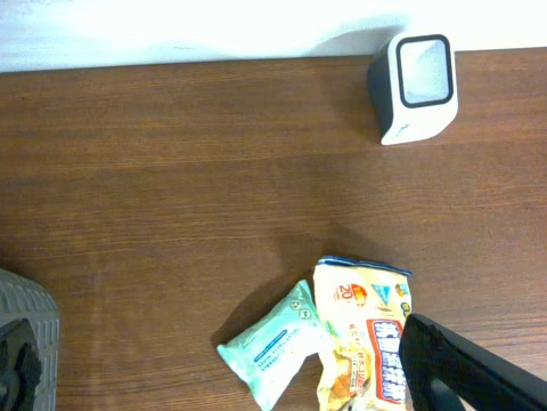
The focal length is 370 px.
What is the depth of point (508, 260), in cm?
49.0
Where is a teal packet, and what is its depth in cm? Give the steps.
Location: (263, 354)
Endpoints: (243, 378), (318, 319)
Apparent span = √((318 − 243)² + (378 − 319)²) = 95 px
Physical span ≈ 10.8 cm
Depth = focal length × physical span ÷ apparent span = 370 × 10.8 ÷ 95 = 42.1 cm
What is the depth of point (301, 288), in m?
0.44
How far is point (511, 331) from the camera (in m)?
0.47
